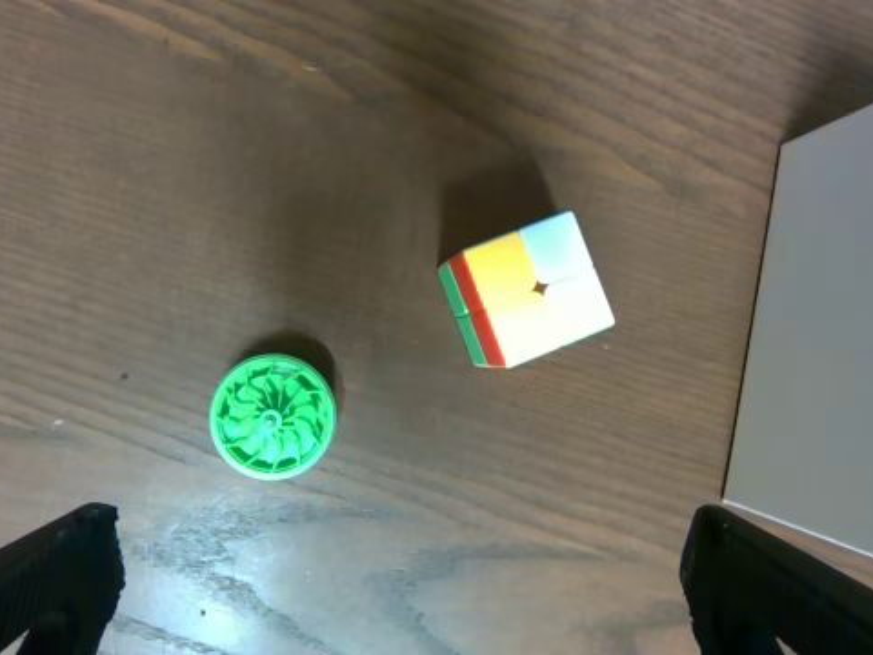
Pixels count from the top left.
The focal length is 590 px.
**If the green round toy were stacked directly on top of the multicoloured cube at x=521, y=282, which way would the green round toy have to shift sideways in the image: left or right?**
right

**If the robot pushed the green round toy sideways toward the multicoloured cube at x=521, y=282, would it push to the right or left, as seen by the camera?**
right

